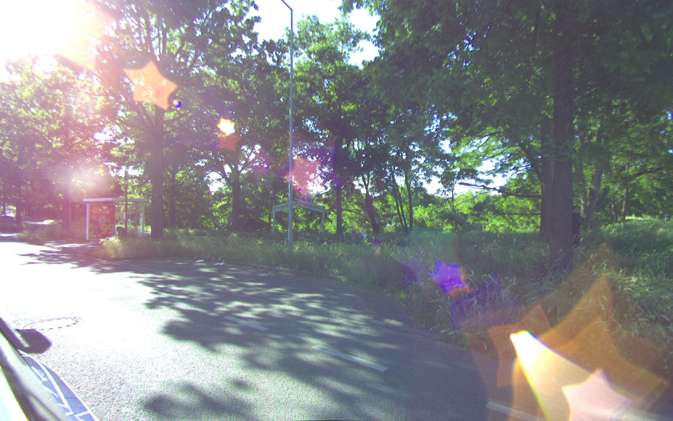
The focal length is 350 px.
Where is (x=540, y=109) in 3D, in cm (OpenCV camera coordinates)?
(306, -142, 511)

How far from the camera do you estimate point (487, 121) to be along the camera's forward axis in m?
8.19

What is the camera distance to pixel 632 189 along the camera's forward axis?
28.6 metres

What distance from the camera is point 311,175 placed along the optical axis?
17297 millimetres

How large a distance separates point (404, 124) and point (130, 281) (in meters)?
7.76

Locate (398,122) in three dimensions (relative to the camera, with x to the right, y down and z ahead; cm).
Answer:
(104, -130, 542)

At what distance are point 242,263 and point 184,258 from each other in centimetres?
327

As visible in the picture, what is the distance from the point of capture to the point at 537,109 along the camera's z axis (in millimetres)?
5465

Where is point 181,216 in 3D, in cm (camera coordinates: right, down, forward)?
(-1398, 68, 3265)

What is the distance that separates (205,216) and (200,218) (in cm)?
109

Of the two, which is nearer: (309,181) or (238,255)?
(238,255)

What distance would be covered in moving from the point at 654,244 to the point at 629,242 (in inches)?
34.8

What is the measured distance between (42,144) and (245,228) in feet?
46.4

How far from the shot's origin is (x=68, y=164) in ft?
77.8

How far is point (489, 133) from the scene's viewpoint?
22807 mm

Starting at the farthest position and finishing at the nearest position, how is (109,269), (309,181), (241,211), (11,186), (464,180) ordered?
(11,186)
(241,211)
(464,180)
(309,181)
(109,269)

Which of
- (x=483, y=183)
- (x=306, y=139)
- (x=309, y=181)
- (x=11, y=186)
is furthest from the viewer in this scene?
(x=11, y=186)

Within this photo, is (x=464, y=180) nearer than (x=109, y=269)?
No

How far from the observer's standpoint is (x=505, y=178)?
78.0 feet

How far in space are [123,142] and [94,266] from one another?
701 inches

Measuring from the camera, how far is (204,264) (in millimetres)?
11575

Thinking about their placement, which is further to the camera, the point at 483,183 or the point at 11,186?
the point at 11,186

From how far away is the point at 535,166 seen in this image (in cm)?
2066
